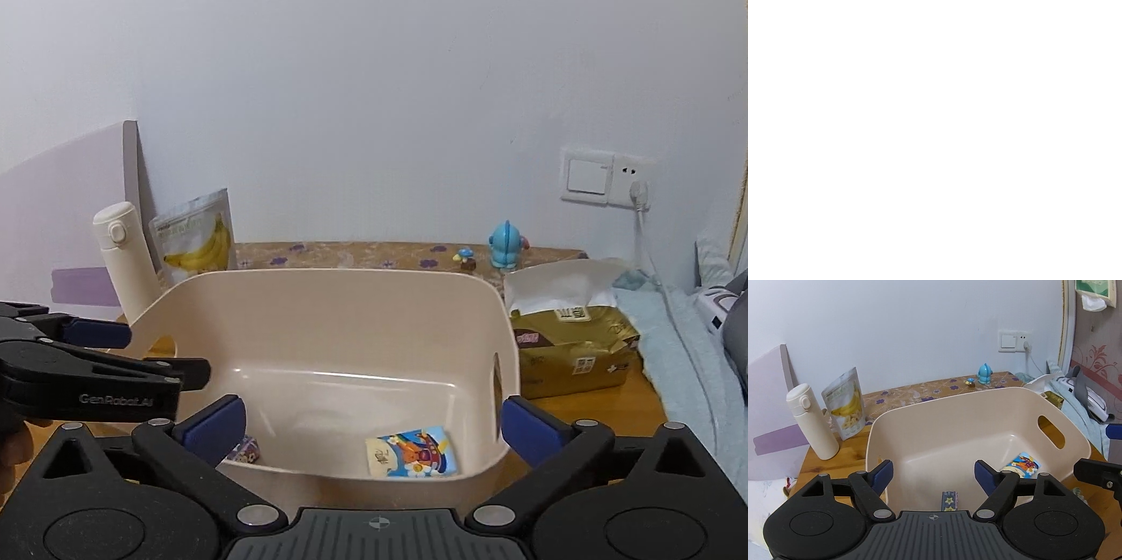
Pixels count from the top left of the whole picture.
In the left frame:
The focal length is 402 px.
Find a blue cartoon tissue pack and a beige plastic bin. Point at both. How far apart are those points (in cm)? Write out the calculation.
Blue cartoon tissue pack: at (411, 452), depth ~ 29.5 cm
Beige plastic bin: at (329, 314), depth ~ 37.6 cm
Gap in the image plane ~ 12.8 cm
Depth gap = 37.6 - 29.5 = 8.1 cm
Straight-line distance = sqrt(gap in the image plane**2 + depth gap**2) = sqrt(12.8**2 + 8.1**2) = 15.1 cm
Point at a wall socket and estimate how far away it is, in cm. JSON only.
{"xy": [625, 182], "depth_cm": 55.7}
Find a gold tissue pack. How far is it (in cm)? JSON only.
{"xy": [570, 348], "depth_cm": 33.0}
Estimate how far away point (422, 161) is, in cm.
61.6
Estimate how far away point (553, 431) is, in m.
0.098
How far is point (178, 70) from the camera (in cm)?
57.7
